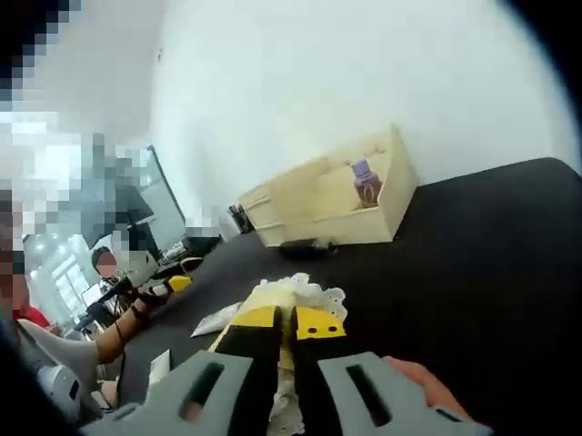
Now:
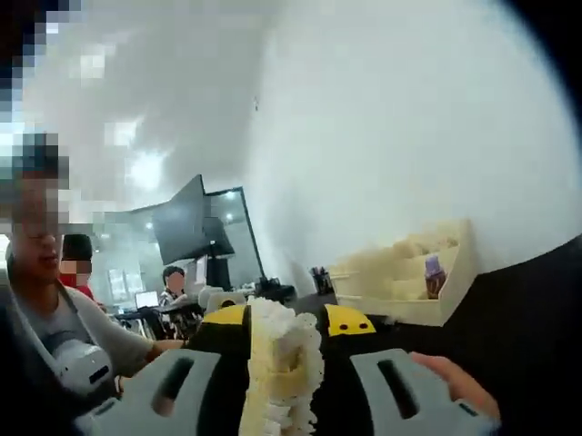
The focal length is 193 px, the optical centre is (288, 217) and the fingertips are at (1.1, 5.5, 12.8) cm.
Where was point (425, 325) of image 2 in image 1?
[368, 243]
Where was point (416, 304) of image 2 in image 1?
[351, 218]
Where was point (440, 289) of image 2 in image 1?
[377, 196]
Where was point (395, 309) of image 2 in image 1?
[325, 228]
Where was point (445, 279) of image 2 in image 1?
[380, 185]
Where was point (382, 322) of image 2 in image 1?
[312, 245]
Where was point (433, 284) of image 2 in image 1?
[366, 192]
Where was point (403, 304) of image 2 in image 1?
[334, 221]
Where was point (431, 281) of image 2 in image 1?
[363, 188]
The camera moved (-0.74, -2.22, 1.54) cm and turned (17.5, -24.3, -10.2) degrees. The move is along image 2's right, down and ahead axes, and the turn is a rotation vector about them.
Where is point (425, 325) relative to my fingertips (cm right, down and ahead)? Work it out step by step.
In image 1: (368, 243)
Lens distortion: too large to triangulate
Depth by eye ≈ 21.0 cm
Right of the camera ≈ 21.4 cm
Down from the camera ≈ 17.0 cm
Offset = (right, down, depth) − fingertips = (21.4, 17.0, 21.0) − (1.1, 5.5, 12.8) = (20.3, 11.5, 8.2) cm
Would the fingertips close on that exact spot? no
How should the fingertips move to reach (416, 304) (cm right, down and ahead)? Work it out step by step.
In image 1: (351, 218)
Lens distortion: too large to triangulate
Depth by eye ≈ 22.4 cm
Right of the camera ≈ 19.5 cm
Down from the camera ≈ 13.3 cm
Offset = (right, down, depth) − fingertips = (19.5, 13.3, 22.4) − (1.1, 5.5, 12.8) = (18.4, 7.8, 9.6) cm
Would the fingertips close on that exact spot? no
